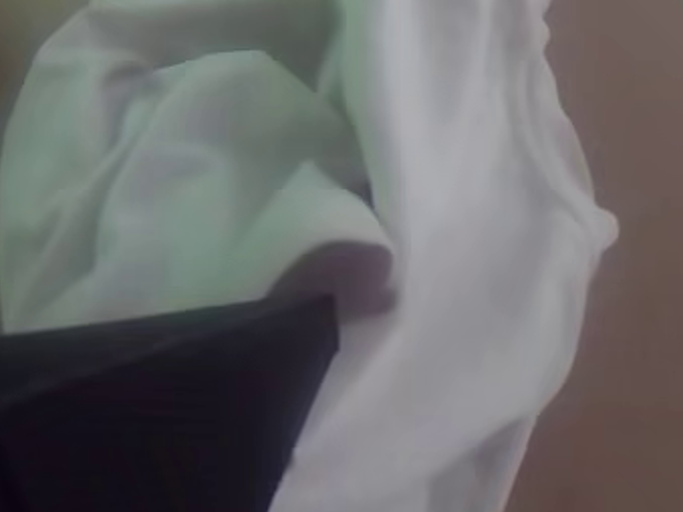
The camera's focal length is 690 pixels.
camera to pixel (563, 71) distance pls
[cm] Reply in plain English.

The distance from the camera to pixel (563, 71) is 31.0cm.

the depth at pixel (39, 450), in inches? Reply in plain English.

From the lens, pixel (39, 450) is about 2.2in away.

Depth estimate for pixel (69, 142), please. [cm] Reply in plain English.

In camera coordinates, pixel (69, 142) has a depth of 24.5cm.

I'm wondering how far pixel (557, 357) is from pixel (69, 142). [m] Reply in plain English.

The vector from pixel (69, 142) to pixel (557, 357) has a length of 0.203m.

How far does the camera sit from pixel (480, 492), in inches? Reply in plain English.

The estimated depth of pixel (480, 492) from the camera is 9.9in.

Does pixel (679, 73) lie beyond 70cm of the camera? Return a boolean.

False

